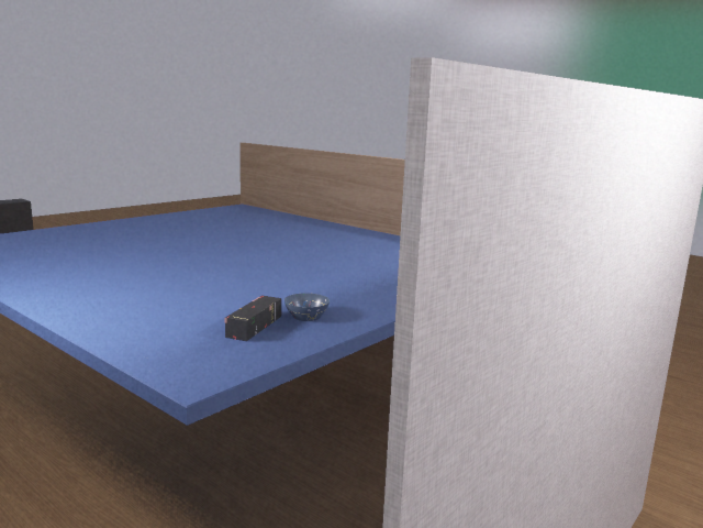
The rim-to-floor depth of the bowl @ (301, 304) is 1.3 inches.
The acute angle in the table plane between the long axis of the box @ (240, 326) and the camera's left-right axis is 71 deg.
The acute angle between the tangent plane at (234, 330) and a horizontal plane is 90 deg.
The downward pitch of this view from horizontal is 15 deg.
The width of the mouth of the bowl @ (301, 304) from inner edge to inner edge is 3.4 inches.
